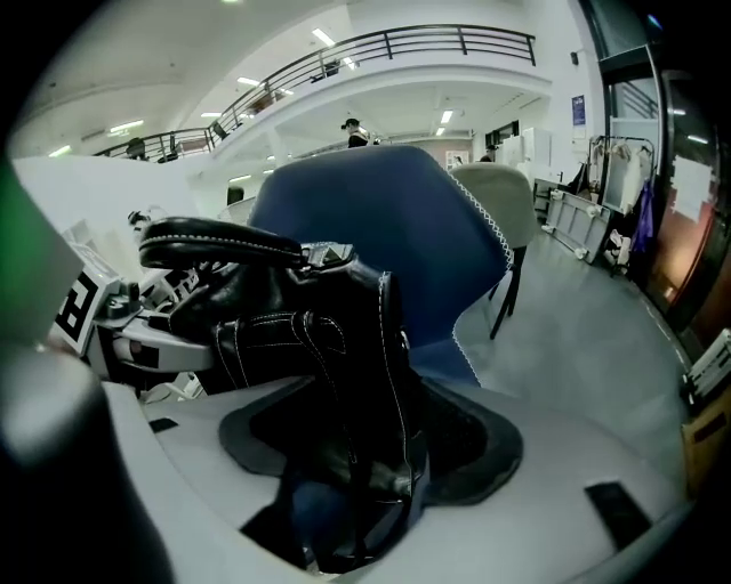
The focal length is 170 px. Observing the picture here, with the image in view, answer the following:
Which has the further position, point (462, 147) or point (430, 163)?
point (462, 147)

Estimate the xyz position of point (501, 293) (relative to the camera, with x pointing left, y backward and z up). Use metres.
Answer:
(-0.960, -1.043, -0.003)

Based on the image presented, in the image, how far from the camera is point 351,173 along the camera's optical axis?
8.76 inches

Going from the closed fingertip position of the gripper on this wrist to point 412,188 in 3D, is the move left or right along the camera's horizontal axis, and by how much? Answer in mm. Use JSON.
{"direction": "right", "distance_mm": 76}

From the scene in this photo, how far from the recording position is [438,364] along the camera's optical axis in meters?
0.334

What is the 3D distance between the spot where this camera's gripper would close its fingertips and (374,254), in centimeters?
18.9

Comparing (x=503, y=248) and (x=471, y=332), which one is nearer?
(x=503, y=248)

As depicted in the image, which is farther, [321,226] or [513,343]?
[513,343]

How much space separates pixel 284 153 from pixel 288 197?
158.73 inches

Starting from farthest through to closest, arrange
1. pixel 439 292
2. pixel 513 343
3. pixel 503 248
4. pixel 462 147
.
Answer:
pixel 462 147 → pixel 513 343 → pixel 439 292 → pixel 503 248

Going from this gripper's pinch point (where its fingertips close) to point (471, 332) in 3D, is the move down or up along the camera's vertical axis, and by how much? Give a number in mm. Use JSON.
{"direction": "down", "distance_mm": 164}

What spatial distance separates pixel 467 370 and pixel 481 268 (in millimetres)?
214

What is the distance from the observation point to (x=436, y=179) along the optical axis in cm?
22.6

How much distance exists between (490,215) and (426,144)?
5.338m

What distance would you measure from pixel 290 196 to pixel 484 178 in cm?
46.0

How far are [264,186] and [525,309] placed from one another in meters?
1.405

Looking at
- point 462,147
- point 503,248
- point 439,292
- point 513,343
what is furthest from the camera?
point 462,147

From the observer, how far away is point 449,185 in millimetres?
225

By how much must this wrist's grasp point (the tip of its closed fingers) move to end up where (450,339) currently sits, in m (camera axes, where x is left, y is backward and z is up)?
(-0.201, -0.263, -0.054)

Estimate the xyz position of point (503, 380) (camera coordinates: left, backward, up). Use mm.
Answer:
(-620, -615, -397)

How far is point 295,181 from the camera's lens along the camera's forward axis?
0.721ft

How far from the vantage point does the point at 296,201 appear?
0.741 ft

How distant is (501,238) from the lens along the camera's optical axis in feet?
0.707

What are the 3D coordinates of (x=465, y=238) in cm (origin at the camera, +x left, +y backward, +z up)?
(-15.2, -23.8, 8.4)

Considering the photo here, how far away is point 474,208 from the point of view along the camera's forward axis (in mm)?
223

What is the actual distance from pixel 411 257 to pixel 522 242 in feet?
1.742

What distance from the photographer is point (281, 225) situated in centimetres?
23.1
